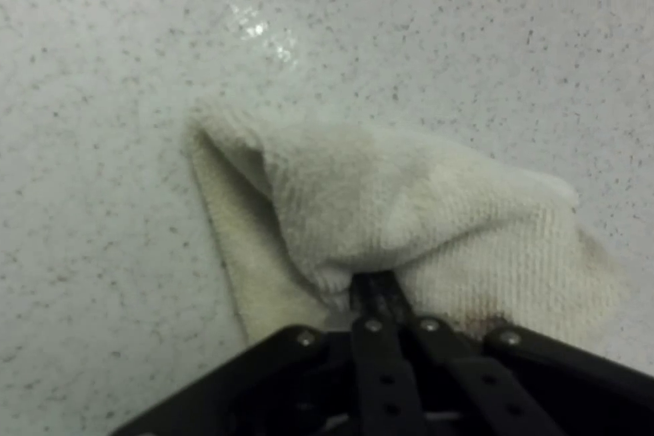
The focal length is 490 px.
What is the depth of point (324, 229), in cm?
14.5
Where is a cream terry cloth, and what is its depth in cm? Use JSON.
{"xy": [341, 199], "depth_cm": 14.3}
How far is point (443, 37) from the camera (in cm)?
17.3
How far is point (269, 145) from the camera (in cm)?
14.2
